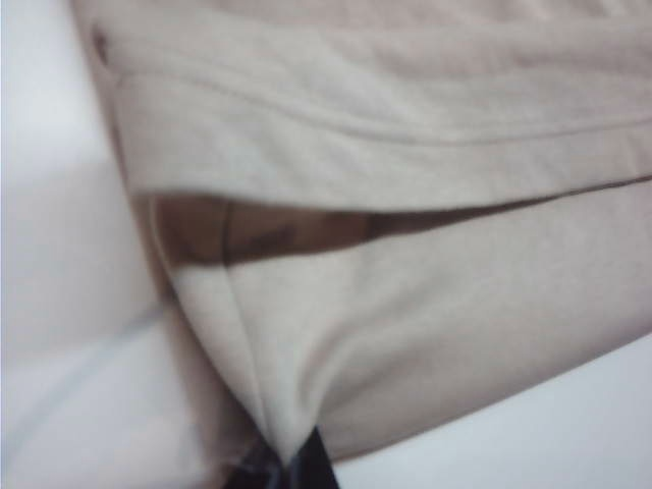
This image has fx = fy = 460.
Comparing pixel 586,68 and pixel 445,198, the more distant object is pixel 586,68.
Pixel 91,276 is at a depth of 110 millimetres.
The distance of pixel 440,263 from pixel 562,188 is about 52 millimetres.
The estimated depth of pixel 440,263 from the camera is 139 millimetres.
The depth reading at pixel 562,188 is 154 millimetres.
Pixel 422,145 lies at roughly 136 millimetres from the camera.
